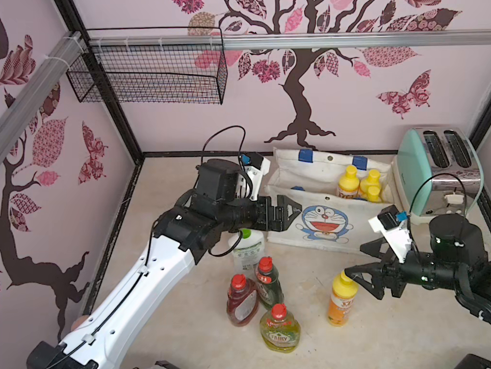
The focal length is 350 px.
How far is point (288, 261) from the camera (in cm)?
97.9
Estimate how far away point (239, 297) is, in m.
0.746
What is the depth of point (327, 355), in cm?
82.5
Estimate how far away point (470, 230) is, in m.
0.508
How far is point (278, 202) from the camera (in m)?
0.653
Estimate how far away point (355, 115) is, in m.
1.188
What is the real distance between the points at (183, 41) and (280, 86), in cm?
31.1
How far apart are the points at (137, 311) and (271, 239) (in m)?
0.579
